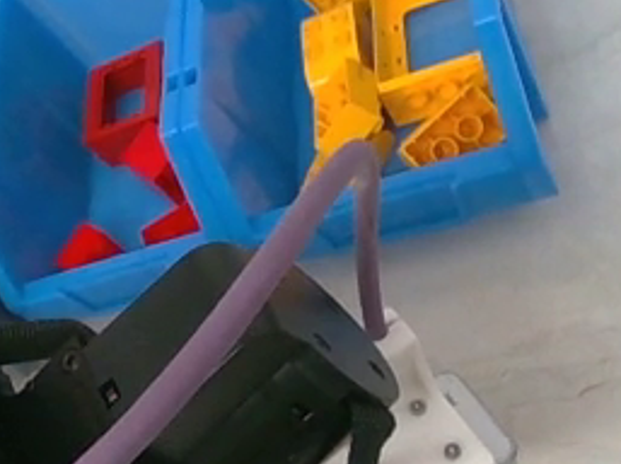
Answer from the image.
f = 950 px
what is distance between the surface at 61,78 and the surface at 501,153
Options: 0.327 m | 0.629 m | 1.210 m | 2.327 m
0.327 m
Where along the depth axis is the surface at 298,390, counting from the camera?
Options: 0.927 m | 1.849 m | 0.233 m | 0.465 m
0.233 m
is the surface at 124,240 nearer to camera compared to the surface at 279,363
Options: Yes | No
No
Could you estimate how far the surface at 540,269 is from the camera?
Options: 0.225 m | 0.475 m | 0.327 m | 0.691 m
0.475 m
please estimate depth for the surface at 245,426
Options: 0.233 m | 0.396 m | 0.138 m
0.233 m
